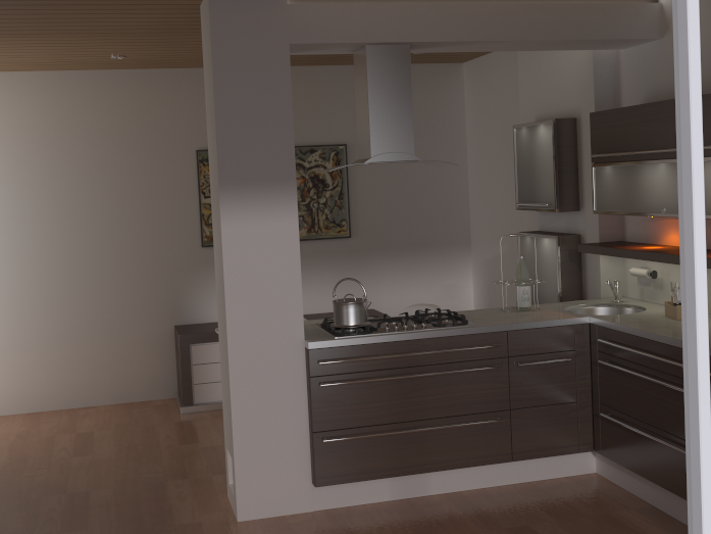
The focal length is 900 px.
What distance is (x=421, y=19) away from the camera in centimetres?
474

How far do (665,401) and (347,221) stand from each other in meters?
3.82

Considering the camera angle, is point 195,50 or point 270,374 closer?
point 270,374

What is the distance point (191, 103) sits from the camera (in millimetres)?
7328

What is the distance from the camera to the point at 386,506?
4.82 metres

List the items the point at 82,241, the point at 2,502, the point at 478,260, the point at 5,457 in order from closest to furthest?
the point at 2,502
the point at 5,457
the point at 82,241
the point at 478,260

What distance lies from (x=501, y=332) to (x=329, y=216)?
3.06 m

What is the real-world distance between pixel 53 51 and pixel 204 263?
2.16m

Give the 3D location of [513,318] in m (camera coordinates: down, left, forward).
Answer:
(0.28, -0.88, 5.12)

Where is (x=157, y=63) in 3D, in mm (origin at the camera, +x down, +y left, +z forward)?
(-1582, 1542, 6946)

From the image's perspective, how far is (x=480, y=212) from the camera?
780 centimetres

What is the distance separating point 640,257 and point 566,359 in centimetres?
69

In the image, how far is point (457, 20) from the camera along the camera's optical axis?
4.79 meters

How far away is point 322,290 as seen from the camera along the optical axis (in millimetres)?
7746

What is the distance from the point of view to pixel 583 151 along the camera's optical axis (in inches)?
227

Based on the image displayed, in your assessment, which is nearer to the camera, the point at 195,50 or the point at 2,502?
the point at 2,502

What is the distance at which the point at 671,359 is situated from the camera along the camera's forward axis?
14.2ft

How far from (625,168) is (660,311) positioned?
818mm

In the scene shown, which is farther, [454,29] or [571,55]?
[571,55]

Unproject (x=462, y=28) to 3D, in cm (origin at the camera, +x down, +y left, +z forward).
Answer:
(-128, -57, 480)

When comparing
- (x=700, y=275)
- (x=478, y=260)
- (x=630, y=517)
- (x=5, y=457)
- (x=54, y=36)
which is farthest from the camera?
(x=478, y=260)

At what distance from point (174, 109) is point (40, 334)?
210cm

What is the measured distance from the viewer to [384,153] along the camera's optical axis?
15.8 ft
